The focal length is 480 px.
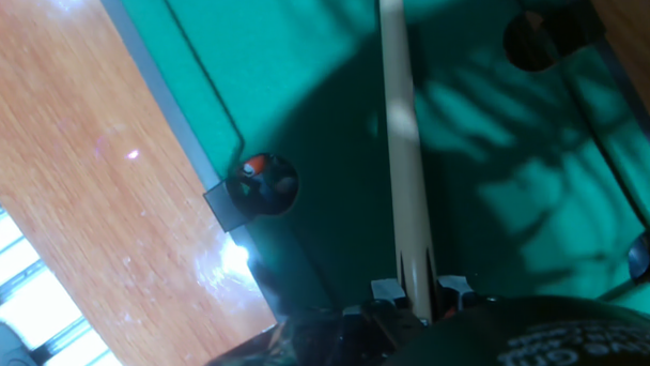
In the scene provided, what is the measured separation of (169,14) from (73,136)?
115 mm

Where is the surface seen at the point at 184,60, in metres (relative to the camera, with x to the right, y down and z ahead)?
(-0.072, -0.063, 0.252)

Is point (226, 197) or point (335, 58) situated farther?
point (335, 58)

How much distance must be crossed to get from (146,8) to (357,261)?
0.566 ft

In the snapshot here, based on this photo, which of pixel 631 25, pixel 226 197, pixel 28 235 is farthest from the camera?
pixel 631 25

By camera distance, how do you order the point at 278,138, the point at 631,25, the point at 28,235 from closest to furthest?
1. the point at 278,138
2. the point at 28,235
3. the point at 631,25

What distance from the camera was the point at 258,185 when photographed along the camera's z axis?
262 mm

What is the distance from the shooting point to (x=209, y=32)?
0.267 metres

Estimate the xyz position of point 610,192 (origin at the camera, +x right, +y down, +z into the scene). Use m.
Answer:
(0.164, 0.005, 0.275)

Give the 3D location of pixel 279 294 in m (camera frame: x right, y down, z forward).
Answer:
(-0.023, 0.057, 0.246)

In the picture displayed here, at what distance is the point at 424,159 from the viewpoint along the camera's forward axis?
273mm

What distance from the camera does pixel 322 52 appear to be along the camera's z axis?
0.272 metres

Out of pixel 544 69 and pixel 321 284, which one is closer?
pixel 321 284

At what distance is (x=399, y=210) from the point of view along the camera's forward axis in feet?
0.605

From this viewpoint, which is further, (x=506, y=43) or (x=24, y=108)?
(x=24, y=108)

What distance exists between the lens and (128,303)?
0.310 metres

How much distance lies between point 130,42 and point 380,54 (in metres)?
0.133

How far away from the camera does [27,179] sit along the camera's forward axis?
0.311m

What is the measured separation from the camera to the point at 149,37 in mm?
251

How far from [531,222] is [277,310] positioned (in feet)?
0.493

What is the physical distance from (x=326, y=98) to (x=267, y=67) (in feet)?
0.120

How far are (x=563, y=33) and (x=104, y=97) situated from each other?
28.3cm

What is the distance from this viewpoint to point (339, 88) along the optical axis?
0.271 meters
